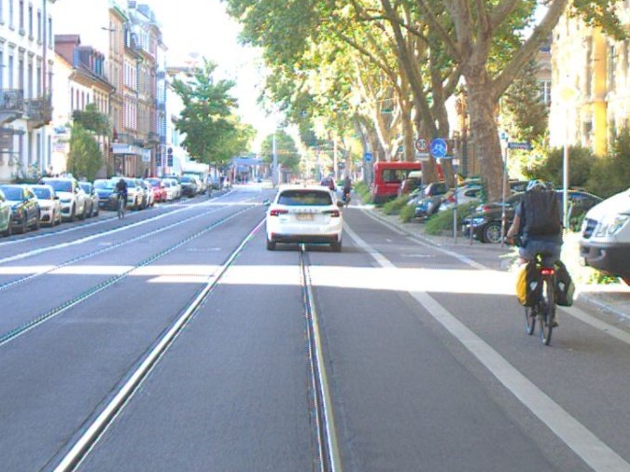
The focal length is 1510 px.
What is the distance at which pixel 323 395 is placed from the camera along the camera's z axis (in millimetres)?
11304

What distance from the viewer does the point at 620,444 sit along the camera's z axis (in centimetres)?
950

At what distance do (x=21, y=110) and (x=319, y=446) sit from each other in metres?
70.0

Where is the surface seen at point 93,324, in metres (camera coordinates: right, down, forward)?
(-2.41, 0.91, 16.50)

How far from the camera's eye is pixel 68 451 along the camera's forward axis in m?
8.73

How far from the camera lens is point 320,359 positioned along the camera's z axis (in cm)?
1371

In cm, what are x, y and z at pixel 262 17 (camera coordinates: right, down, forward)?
(-210, -841, 6051)

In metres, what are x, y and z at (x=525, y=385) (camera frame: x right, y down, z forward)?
(1.69, 1.15, 12.13)

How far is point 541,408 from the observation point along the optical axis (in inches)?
428

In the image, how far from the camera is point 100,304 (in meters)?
19.2

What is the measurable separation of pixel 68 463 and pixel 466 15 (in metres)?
41.0

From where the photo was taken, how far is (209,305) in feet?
63.0

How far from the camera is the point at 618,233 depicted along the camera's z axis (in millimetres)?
20371

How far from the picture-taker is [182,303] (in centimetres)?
1925
